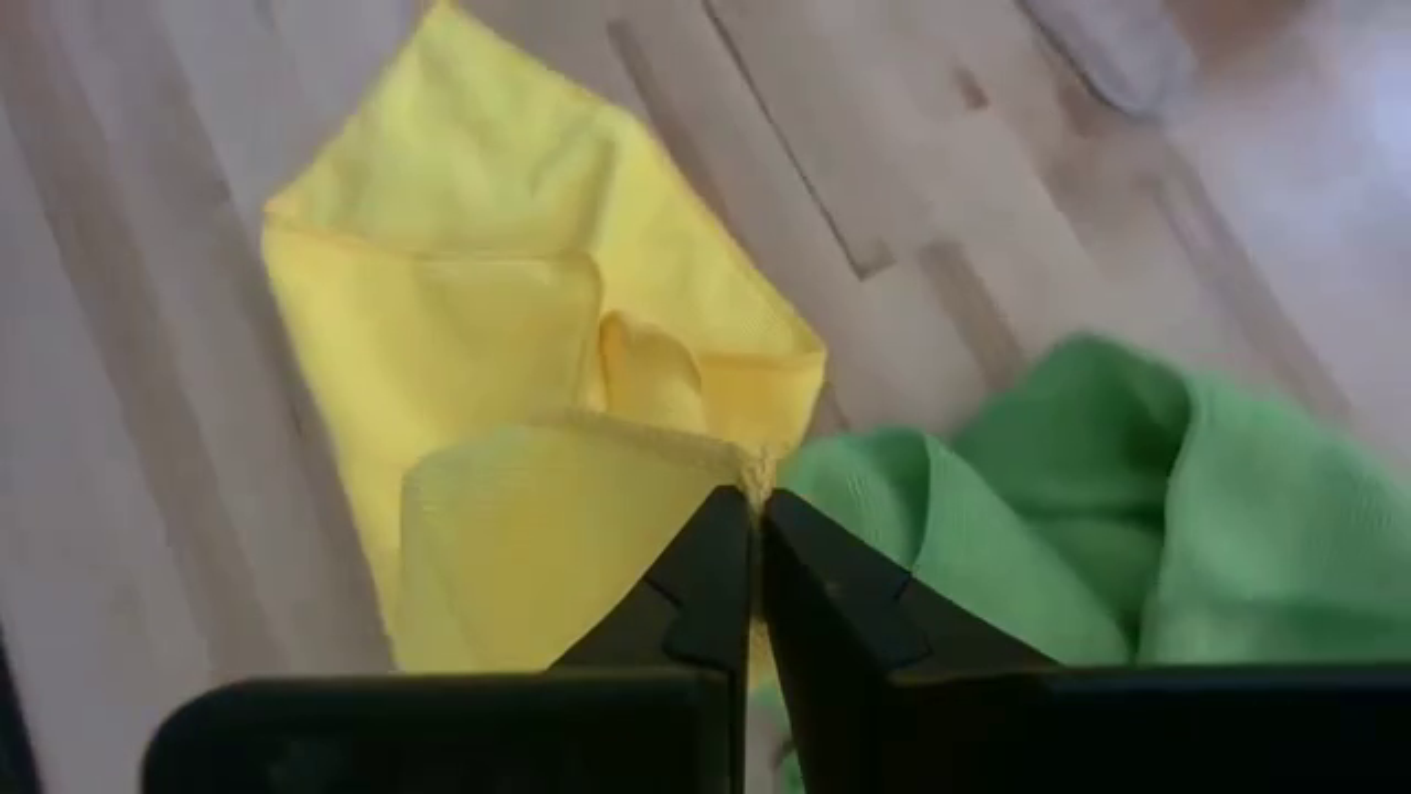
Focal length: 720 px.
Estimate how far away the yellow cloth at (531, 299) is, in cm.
29.4
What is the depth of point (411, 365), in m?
0.294
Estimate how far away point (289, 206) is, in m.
0.307
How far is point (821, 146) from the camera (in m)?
0.310
